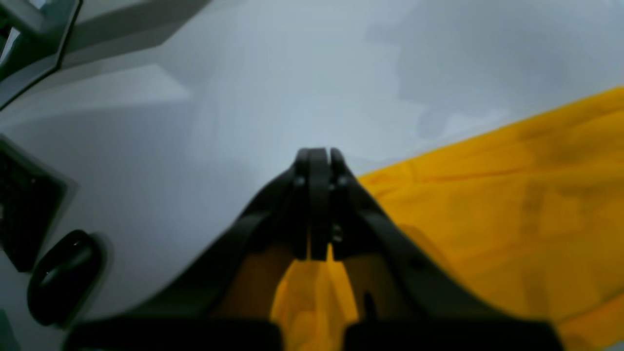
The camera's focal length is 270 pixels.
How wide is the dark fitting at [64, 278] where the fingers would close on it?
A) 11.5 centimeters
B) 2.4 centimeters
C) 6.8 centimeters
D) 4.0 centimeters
C) 6.8 centimeters
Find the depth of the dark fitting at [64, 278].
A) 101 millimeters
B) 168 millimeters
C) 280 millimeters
C) 280 millimeters
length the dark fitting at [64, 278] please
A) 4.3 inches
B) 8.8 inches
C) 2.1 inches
A) 4.3 inches
